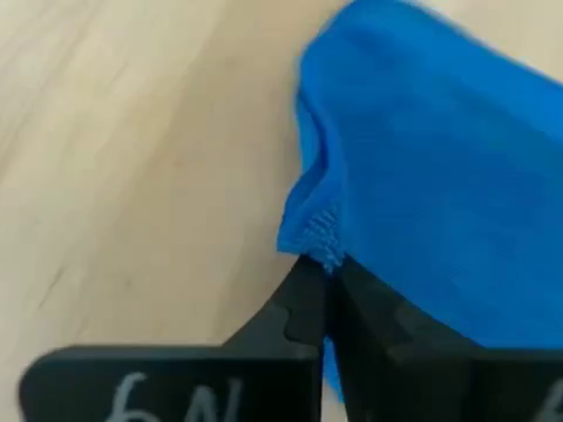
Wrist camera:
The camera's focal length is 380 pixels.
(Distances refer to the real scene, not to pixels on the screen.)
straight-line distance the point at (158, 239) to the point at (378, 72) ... 11.1 cm.
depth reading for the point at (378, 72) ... 15.8 cm.
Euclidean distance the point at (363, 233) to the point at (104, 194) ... 10.0 cm.
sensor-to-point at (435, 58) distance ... 16.1 cm.
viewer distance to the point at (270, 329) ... 6.3 cm.
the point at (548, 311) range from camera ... 14.6 cm.
